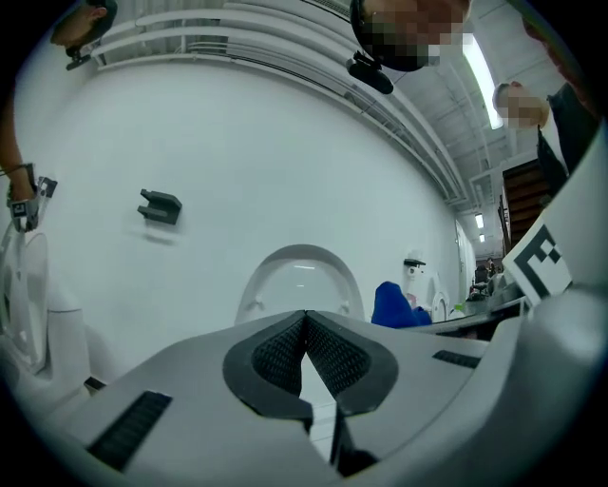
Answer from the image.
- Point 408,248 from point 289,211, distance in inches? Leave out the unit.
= 49.9
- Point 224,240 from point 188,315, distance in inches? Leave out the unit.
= 14.8
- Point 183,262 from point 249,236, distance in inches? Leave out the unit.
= 12.6
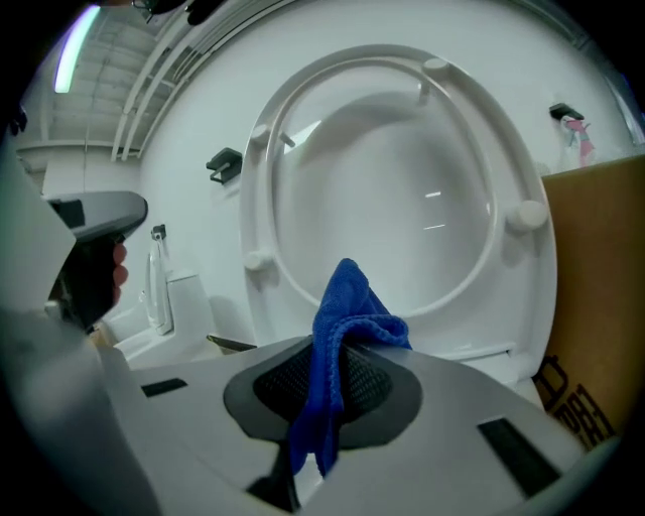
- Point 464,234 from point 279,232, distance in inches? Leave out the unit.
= 11.0
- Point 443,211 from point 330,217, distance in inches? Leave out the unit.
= 6.2
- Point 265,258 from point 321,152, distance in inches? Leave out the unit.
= 7.6
